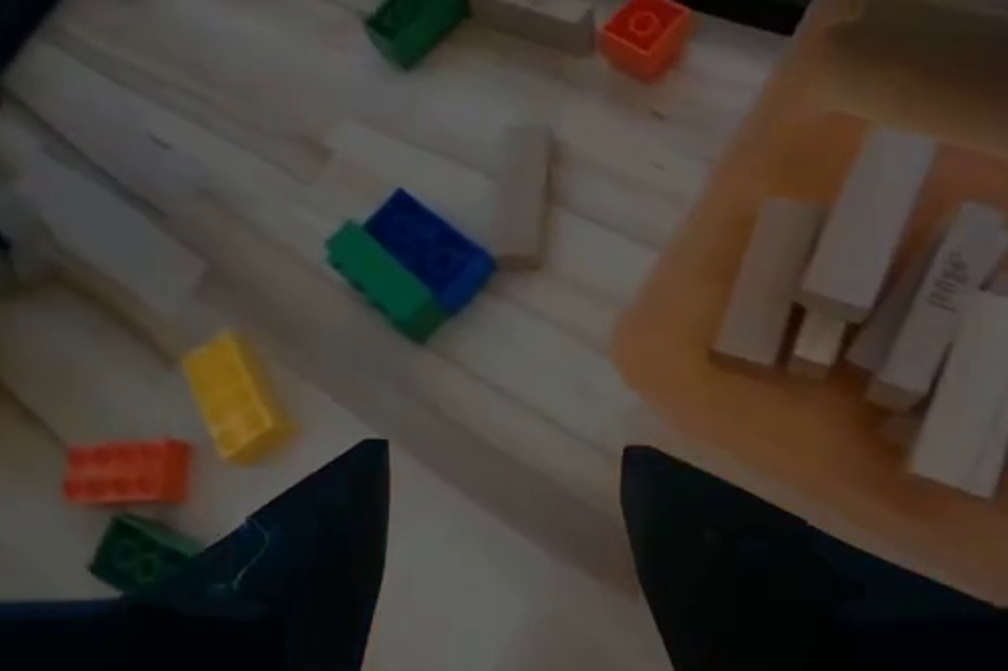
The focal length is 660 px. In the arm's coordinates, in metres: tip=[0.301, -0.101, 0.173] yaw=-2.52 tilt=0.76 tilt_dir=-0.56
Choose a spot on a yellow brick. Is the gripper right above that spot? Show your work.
Yellow brick: at (236, 404)
Where the gripper would land: (628, 535)
Offset right in the picture: about -0.184 m
Offset up in the picture: about 0.064 m
Picture right, in the arm's axes = (cos(yaw), sin(yaw)) = (cos(-2.52), sin(-2.52)) = (-0.813, -0.582)
Picture up, in the arm's axes = (-sin(yaw), cos(yaw)) = (0.582, -0.813)
Move = offset right * picture right + offset up * picture up = -0.184 * (-0.813, -0.582) + 0.064 * (0.582, -0.813) = (0.187, 0.055) m
Goal = tip + move = (0.301, -0.101) + (0.187, 0.055) = (0.488, -0.046) m
Length of the move = sqrt(0.187^2 + 0.055^2) = 0.195 m
Lined up (within 0.02 m)? 0.195 >= 0.02, so no
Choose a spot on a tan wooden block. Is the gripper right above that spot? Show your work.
Tan wooden block: at (873, 206)
Where the gripper would land: (628, 535)
Offset right in the picture: about 0.103 m
Offset up in the picture: about 0.116 m
Picture right, in the arm's axes = (cos(yaw), sin(yaw)) = (cos(-2.52), sin(-2.52)) = (-0.813, -0.582)
Picture up, in the arm's axes = (-sin(yaw), cos(yaw)) = (0.582, -0.813)
Move = offset right * picture right + offset up * picture up = 0.103 * (-0.813, -0.582) + 0.116 * (0.582, -0.813) = (-0.016, -0.154) m
Goal = tip + move = (0.301, -0.101) + (-0.016, -0.154) = (0.285, -0.255) m
Length of the move = sqrt((-0.016)^2 + (-0.154)^2) = 0.155 m
Lined up (within 0.02 m)? 0.155 >= 0.02, so no
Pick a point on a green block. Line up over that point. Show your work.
Green block: at (390, 287)
Where the gripper would land: (628, 535)
Offset right in the picture: about -0.097 m
Offset up in the picture: about 0.113 m
Picture right, in the arm's axes = (cos(yaw), sin(yaw)) = (cos(-2.52), sin(-2.52)) = (-0.813, -0.582)
Picture up, in the arm's axes = (-sin(yaw), cos(yaw)) = (0.582, -0.813)
Move = offset right * picture right + offset up * picture up = -0.097 * (-0.813, -0.582) + 0.113 * (0.582, -0.813) = (0.145, -0.035) m
Goal = tip + move = (0.301, -0.101) + (0.145, -0.035) = (0.446, -0.136) m
Length of the move = sqrt(0.145^2 + (-0.035)^2) = 0.149 m
Lined up before the move (within 0.02 m)? 0.149 >= 0.02, so no
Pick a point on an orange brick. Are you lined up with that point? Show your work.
Orange brick: at (650, 27)
Where the gripper would land: (628, 535)
Offset right in the picture: about 0.031 m
Offset up in the picture: about 0.243 m
Picture right, in the arm's axes = (cos(yaw), sin(yaw)) = (cos(-2.52), sin(-2.52)) = (-0.813, -0.582)
Picture up, in the arm's axes = (-sin(yaw), cos(yaw)) = (0.582, -0.813)
Move = offset right * picture right + offset up * picture up = 0.031 * (-0.813, -0.582) + 0.243 * (0.582, -0.813) = (0.116, -0.216) m
Goal = tip + move = (0.301, -0.101) + (0.116, -0.216) = (0.417, -0.317) m
Length of the move = sqrt(0.116^2 + (-0.216)^2) = 0.245 m
Lined up (within 0.02 m)? 0.245 >= 0.02, so no
